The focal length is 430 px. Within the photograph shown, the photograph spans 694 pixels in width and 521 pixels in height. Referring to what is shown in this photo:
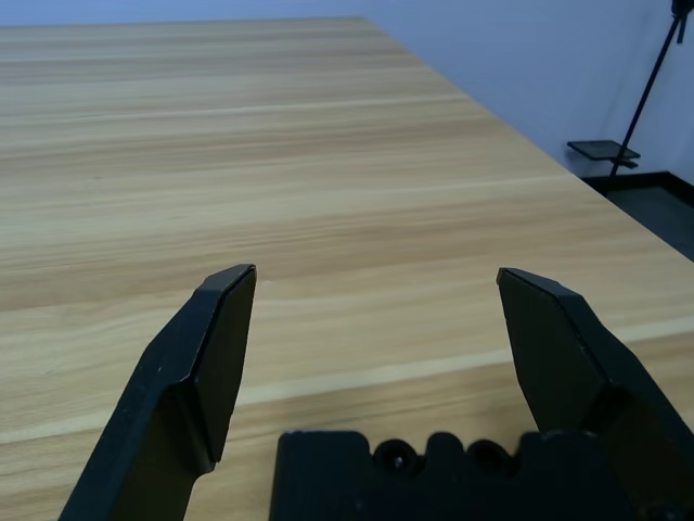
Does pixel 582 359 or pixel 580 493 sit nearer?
pixel 580 493

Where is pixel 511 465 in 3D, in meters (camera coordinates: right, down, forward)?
(0.024, 0.029, 0.060)

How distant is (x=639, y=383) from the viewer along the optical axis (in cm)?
7.9

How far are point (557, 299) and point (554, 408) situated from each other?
0.082 ft

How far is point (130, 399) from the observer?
0.075 meters

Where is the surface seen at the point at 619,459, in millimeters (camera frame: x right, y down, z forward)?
(52, 38, 80)

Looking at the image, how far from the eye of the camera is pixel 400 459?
0.063 meters

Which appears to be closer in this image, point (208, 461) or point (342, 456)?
point (342, 456)

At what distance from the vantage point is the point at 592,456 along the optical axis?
6.0 centimetres

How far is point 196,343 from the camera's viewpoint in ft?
0.286

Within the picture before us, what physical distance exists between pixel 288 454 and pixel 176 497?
3.6cm

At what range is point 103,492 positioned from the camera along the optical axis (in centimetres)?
6.0

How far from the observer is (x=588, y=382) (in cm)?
8.4

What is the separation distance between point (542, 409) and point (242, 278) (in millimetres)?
83

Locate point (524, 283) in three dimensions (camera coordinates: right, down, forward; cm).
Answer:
(4.9, 0.7, 11.5)

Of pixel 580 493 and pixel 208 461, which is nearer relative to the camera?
pixel 580 493

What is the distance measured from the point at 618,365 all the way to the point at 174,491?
8.8 centimetres

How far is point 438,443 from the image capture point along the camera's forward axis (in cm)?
6.2

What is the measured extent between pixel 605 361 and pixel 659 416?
13 millimetres

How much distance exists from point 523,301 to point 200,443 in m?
0.087

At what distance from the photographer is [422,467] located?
0.060 m
